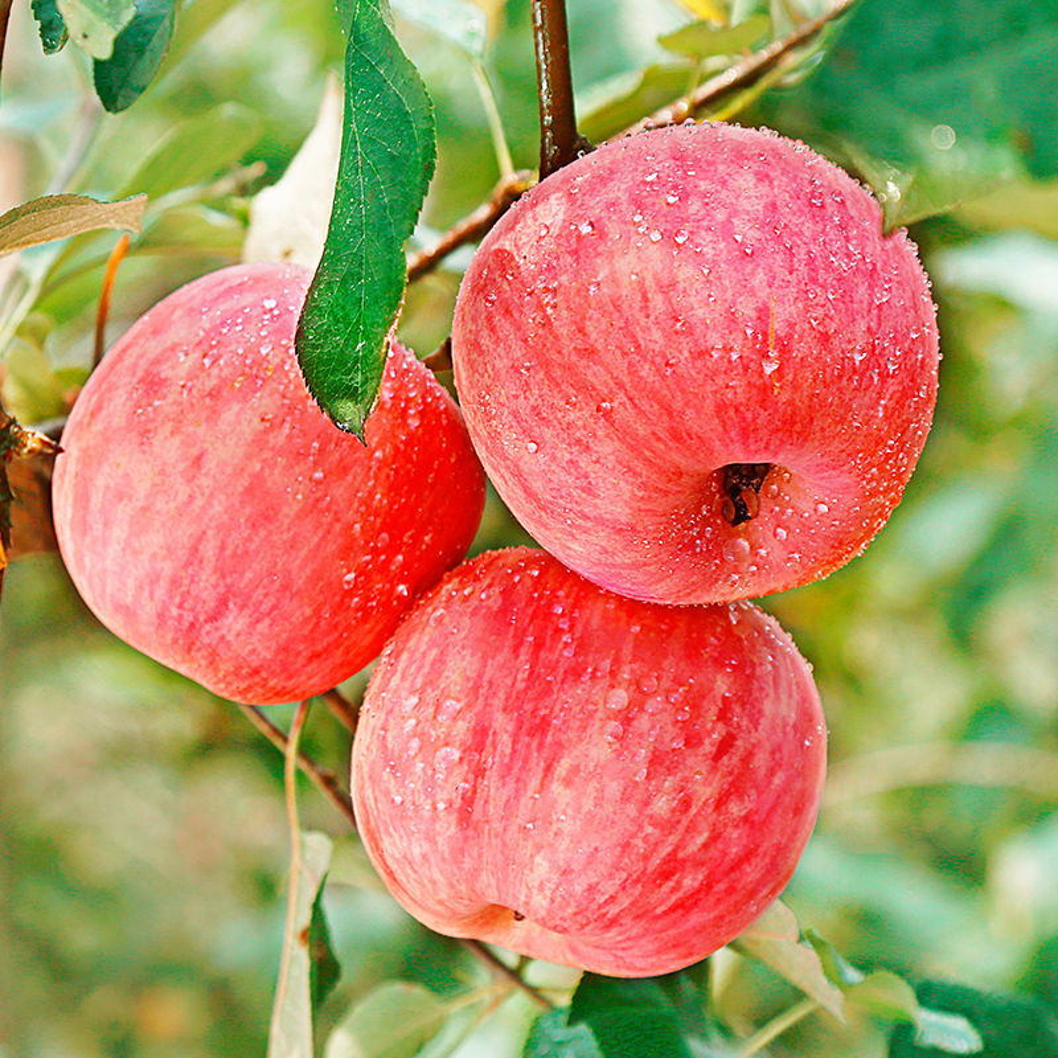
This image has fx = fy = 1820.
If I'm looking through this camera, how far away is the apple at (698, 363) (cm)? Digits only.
30.0
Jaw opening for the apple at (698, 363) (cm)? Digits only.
8.2
